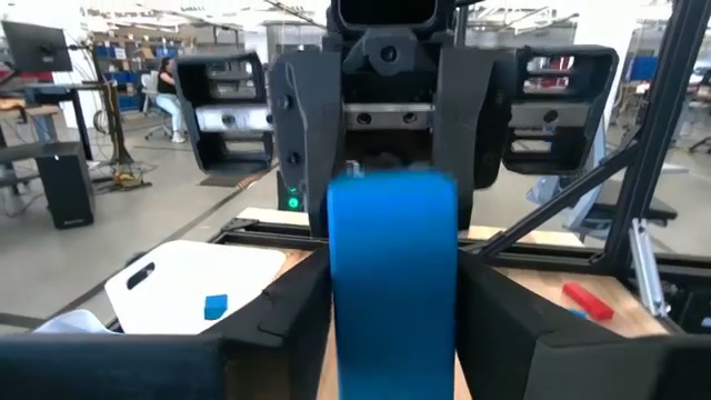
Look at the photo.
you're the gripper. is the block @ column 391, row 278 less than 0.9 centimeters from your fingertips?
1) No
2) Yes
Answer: 1
